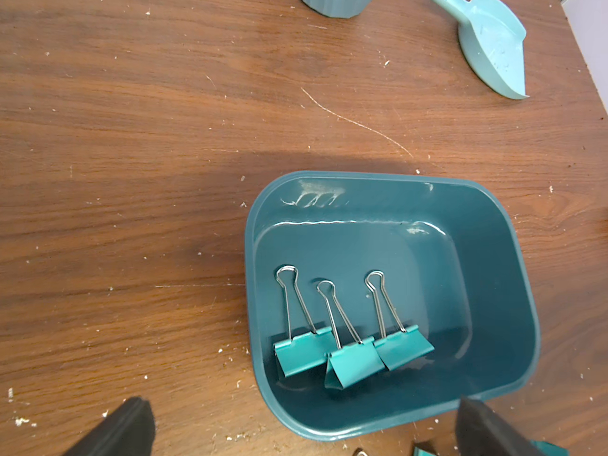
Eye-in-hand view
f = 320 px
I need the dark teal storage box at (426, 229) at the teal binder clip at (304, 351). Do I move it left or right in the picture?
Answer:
left
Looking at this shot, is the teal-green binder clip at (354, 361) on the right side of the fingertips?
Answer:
Yes.
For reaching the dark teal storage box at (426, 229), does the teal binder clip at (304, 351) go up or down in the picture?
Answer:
up
